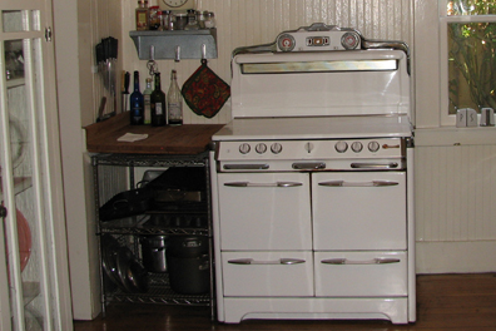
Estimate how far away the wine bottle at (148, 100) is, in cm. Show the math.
Opposite edges: (149, 76), (145, 124)
Actual size: about 27.9 cm
Size in pixels = sqrt((149 - 145)^2 + (124 - 76)^2) = 48 px
Focal length: about 650 px
Depth = focal length * actual size / size in pixels = 650 * 27.9 / 48 = 377.8 cm
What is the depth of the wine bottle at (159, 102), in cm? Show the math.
Opposite edges: (157, 72), (158, 126)
Actual size: about 30.7 cm
Size in pixels = sqrt((158 - 157)^2 + (126 - 72)^2) = 54 px
Depth = focal length * actual size / size in pixels = 650 * 30.7 / 54 = 369.5 cm
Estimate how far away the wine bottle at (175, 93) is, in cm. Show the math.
Opposite edges: (174, 69), (175, 124)
Actual size: about 31.8 cm
Size in pixels = sqrt((175 - 174)^2 + (124 - 69)^2) = 55 px
Depth = focal length * actual size / size in pixels = 650 * 31.8 / 55 = 375.8 cm
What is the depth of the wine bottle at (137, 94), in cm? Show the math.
Opposite edges: (136, 70), (136, 125)
Actual size: about 30.7 cm
Size in pixels = 125 - 70 = 55 px
Depth = focal length * actual size / size in pixels = 650 * 30.7 / 55 = 362.8 cm
